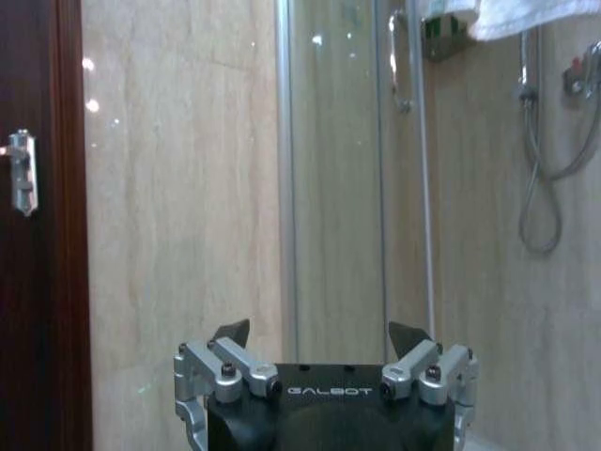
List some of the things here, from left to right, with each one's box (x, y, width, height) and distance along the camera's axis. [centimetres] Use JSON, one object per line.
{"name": "dark wooden door", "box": [0, 0, 92, 451], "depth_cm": 70.6}
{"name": "glass shower door", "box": [290, 0, 95, 363], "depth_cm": 80.2}
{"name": "silver shower hose", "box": [519, 86, 82, 171], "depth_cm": 110.3}

